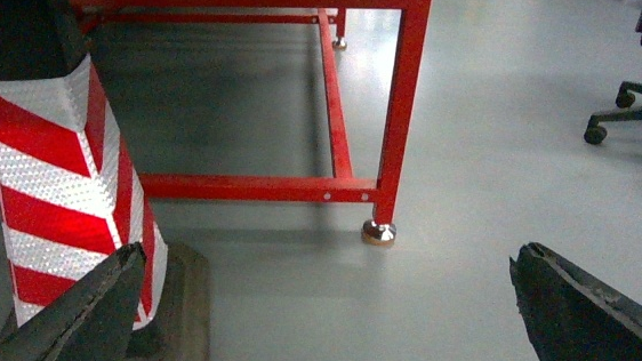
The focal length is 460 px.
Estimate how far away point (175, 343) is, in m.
0.787
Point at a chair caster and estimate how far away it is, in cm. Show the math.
Location: (376, 234)
Edge pixels: (362, 231), (394, 236)
Apparent size = √((394 - 362)² + (236 - 231)²) = 32 px
Real size ≈ 7.1 cm
Depth = focal length × real size / apparent size = 460 × 7.1 / 32 = 102.1 cm
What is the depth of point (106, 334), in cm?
8.6
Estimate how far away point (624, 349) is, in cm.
6.9
